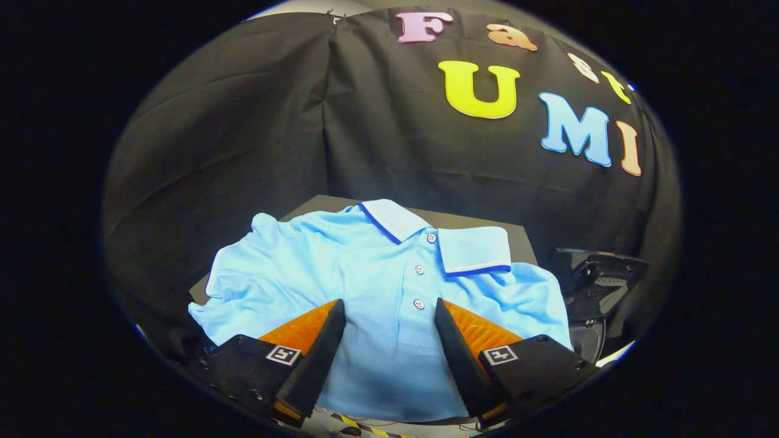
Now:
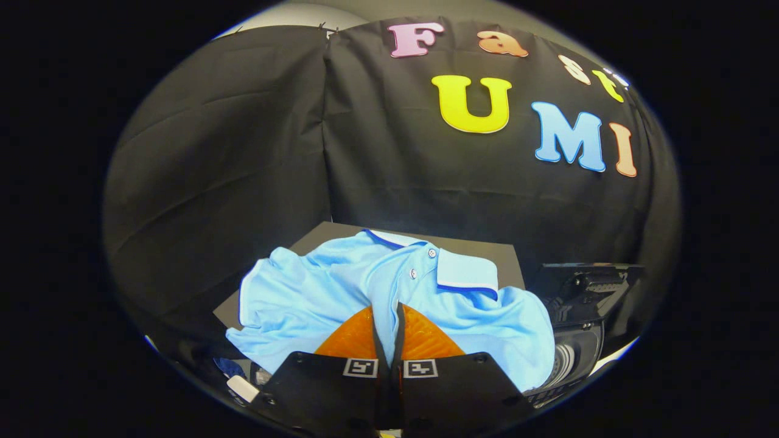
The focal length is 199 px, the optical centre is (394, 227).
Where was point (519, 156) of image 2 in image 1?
[525, 144]
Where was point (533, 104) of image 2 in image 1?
[541, 95]
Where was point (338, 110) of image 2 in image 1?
[340, 90]
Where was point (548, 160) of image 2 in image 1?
[554, 149]
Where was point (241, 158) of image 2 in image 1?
[239, 135]
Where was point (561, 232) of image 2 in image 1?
[564, 225]
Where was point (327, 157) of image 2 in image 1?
[327, 136]
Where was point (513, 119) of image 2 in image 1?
[521, 107]
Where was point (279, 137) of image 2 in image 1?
[278, 114]
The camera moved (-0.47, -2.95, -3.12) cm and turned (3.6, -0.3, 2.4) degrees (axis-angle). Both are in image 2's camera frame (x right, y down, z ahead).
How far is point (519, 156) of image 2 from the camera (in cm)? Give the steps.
In image 1: (525, 144)
Lens distortion: too large to triangulate
Depth by eye ≈ 62.5 cm
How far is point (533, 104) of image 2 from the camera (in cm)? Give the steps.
In image 1: (541, 95)
Lens distortion: too large to triangulate
Depth by eye ≈ 49.1 cm
